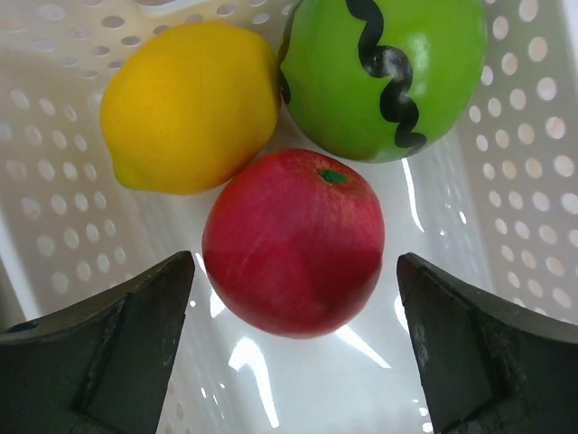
When the red apple and the white basket are compared by distance to the camera, the closer is the red apple.
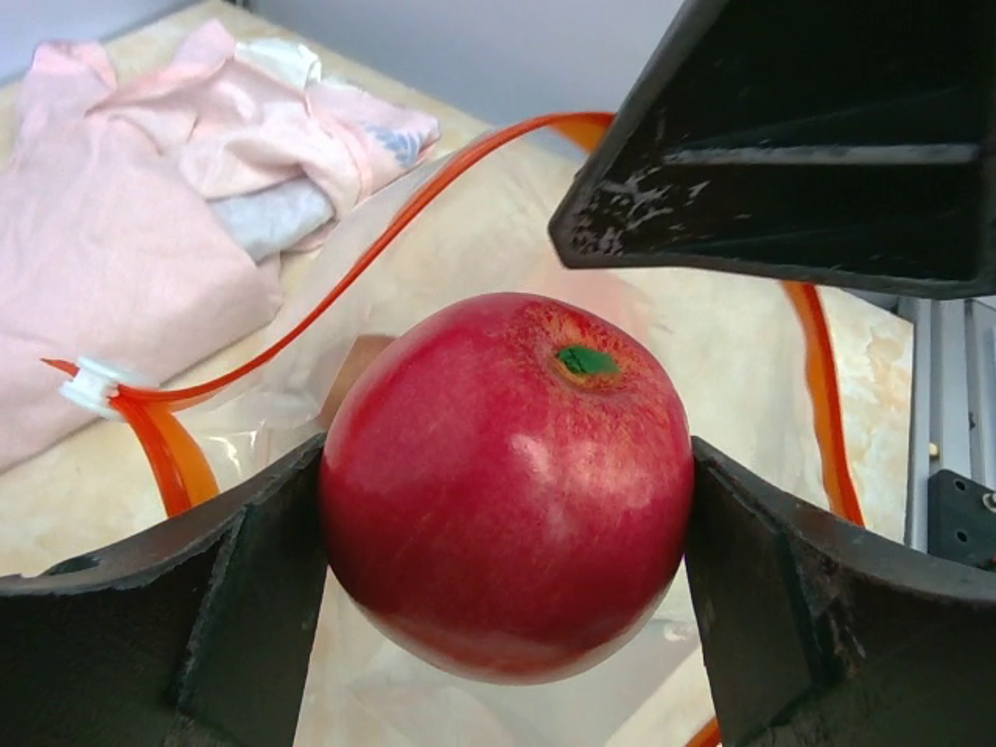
When the red apple and the pink cloth are compared by distance to the camera, the closer is the red apple.
